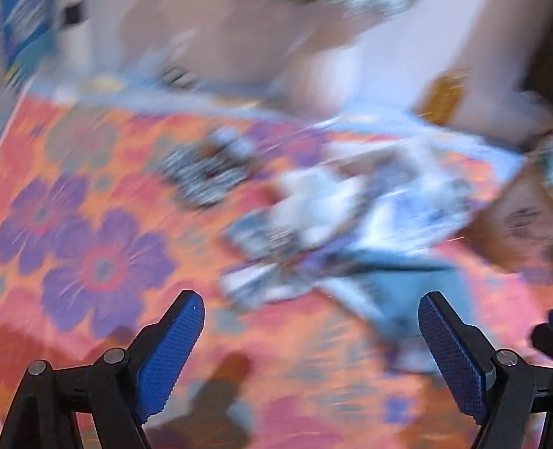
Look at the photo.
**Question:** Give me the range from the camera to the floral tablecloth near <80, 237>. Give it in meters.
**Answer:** 0.219

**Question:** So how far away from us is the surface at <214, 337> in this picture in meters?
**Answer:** 0.199

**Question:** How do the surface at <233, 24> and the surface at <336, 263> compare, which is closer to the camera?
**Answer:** surface at <336, 263>

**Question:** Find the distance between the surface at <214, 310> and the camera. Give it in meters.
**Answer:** 0.212

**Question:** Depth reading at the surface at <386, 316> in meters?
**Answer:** 0.212

